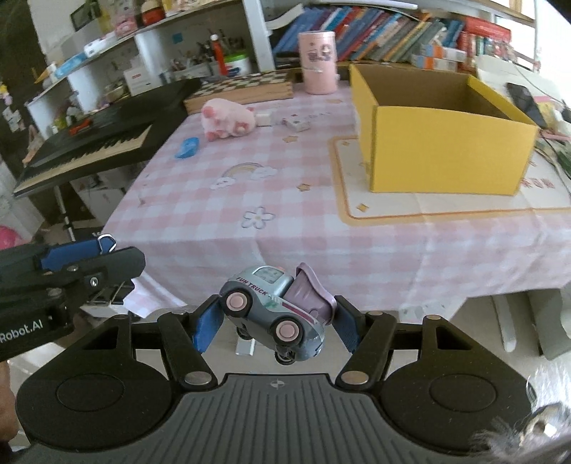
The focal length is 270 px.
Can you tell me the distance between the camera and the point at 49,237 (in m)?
1.689

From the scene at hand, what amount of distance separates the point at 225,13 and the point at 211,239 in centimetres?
93.1

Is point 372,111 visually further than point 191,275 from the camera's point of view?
No

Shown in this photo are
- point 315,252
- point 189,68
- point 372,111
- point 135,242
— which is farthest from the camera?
point 189,68

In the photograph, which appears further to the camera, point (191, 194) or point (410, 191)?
point (191, 194)

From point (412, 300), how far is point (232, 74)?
2.585ft

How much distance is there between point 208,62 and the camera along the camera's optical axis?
0.785 m

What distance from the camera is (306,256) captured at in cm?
30.9

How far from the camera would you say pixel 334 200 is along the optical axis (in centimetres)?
32.1

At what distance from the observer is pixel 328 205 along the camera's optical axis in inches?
12.46

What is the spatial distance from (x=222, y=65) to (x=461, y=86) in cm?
64.1

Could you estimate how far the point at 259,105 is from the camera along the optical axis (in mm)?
583

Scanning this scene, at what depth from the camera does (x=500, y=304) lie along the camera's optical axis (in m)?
0.814

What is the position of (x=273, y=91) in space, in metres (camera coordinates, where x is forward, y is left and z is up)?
(0.574, 0.007, 0.351)

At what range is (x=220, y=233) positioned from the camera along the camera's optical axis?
1.039ft

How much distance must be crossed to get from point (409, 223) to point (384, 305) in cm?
16.4

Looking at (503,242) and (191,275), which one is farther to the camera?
(191,275)

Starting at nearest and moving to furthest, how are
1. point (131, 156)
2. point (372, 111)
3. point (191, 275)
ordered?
point (372, 111) → point (191, 275) → point (131, 156)

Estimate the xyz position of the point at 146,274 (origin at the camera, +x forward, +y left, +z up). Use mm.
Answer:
(408, 217, -62)

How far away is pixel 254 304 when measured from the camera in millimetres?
115

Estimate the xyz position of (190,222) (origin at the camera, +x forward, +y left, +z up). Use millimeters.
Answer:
(340, 114, 19)

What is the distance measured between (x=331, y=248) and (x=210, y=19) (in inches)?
39.19

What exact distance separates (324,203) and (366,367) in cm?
27.2
